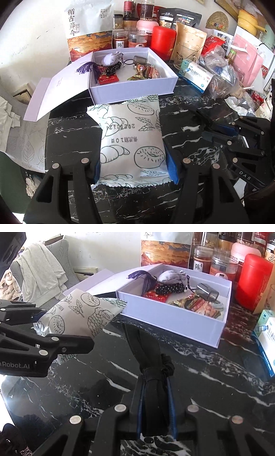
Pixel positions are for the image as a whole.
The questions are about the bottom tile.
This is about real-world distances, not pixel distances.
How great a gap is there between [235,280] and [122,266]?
0.638 m

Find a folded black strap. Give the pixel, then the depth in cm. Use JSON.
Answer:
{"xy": [154, 391], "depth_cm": 9.9}

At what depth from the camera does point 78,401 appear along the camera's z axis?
0.666 feet

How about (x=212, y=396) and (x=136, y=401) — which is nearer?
(x=136, y=401)

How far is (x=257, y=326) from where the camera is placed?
0.237 m

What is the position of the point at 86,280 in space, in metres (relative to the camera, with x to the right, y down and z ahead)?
(-0.198, -0.234, 0.496)

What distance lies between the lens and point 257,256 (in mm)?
249

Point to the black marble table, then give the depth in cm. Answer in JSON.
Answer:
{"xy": [216, 391], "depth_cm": 19.3}

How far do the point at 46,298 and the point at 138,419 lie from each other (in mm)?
973

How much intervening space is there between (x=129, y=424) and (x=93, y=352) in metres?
0.212

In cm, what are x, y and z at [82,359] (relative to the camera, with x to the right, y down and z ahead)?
(-10.1, 2.9, 25.7)

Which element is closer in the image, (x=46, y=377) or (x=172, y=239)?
(x=46, y=377)

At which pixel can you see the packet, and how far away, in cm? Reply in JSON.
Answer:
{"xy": [79, 316], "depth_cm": 14.9}

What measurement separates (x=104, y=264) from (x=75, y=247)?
33.0 cm

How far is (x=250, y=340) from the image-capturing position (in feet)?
0.822

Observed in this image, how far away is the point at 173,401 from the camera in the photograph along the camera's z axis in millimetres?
81

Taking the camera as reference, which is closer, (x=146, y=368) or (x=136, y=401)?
(x=136, y=401)

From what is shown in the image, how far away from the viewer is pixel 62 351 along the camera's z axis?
4.80 inches

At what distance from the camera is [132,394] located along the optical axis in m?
0.094

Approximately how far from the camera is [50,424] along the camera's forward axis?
0.176 m
